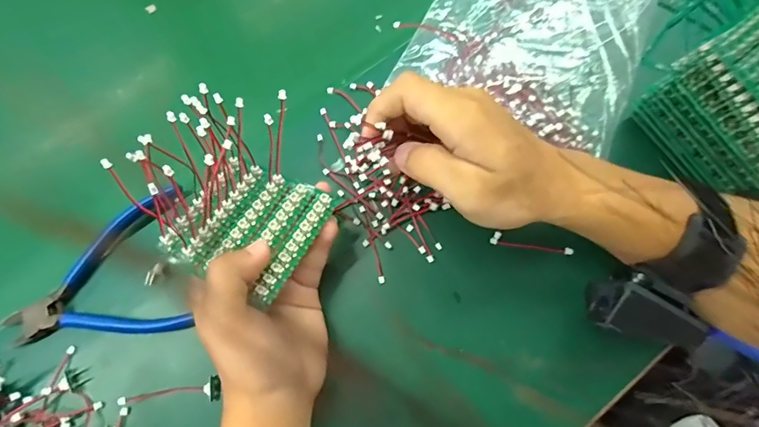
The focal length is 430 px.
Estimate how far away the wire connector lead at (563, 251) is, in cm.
30.7
